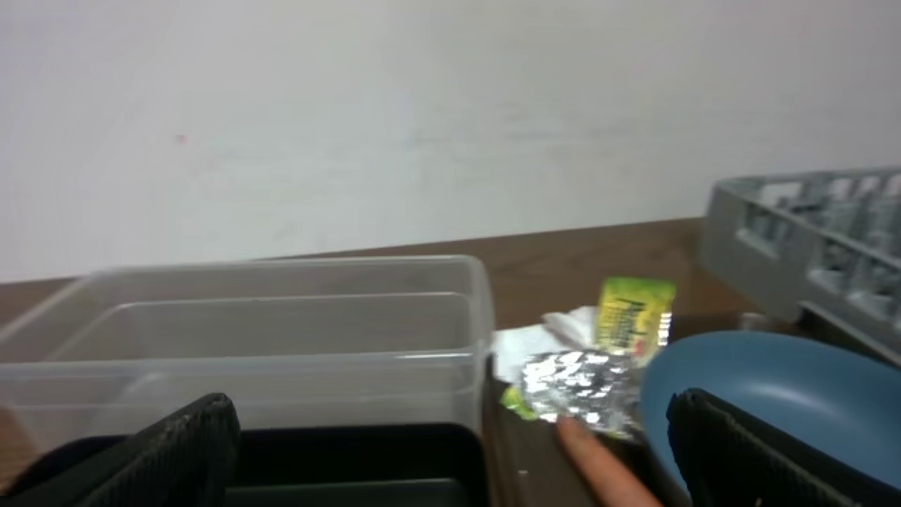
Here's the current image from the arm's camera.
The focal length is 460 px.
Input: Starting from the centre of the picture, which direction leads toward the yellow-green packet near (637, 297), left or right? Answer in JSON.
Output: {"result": "right"}
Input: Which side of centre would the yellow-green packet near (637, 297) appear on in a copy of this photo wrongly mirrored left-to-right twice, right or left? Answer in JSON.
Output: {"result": "right"}
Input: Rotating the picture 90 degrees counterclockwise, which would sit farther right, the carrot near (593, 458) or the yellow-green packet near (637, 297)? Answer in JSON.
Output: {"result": "the carrot"}
